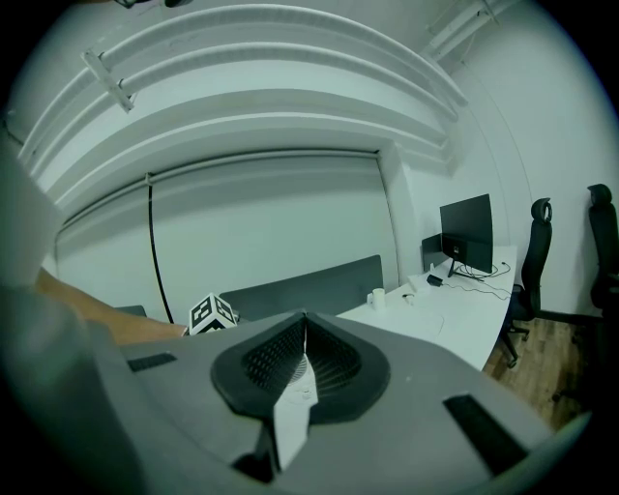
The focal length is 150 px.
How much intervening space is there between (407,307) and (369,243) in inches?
21.47

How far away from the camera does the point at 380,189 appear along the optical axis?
1.09m

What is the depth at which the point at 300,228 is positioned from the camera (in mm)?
897

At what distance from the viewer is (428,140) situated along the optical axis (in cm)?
109.4

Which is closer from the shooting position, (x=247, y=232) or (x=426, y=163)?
(x=247, y=232)

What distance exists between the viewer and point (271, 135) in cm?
73.0

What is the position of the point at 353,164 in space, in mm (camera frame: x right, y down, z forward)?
(340, -608, 1027)

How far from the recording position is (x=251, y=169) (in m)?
0.83

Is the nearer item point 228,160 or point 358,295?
point 358,295

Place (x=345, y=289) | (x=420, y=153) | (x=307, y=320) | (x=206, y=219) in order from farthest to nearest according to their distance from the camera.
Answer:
1. (x=420, y=153)
2. (x=206, y=219)
3. (x=345, y=289)
4. (x=307, y=320)

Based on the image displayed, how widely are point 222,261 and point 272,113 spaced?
0.93 meters

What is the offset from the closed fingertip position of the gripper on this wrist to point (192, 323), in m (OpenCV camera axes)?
(-0.196, 0.087, 0.089)

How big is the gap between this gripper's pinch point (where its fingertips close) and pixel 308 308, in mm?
573

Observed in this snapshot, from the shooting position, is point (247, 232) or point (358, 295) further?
point (247, 232)

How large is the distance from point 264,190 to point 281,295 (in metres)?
0.62

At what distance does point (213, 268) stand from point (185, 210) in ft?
1.30

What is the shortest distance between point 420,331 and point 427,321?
2.79 inches

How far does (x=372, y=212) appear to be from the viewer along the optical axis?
3.446 feet

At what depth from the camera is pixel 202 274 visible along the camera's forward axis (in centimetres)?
73.5

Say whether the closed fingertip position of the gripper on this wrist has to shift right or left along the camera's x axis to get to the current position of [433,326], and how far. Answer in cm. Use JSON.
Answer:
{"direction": "right", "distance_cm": 47.4}

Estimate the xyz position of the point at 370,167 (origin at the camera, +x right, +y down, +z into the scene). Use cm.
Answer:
(50.5, -62.2, 107.3)

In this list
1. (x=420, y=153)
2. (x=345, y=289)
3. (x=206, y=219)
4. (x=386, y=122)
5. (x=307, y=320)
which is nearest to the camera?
(x=307, y=320)

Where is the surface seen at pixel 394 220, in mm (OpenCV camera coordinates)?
(689, -182, 1086)

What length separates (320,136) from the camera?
82.2 centimetres

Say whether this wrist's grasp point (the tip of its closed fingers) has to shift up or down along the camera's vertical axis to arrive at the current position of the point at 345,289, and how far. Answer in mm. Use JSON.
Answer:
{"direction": "down", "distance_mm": 173}

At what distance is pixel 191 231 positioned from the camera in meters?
0.73

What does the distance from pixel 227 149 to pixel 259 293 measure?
85.8 centimetres
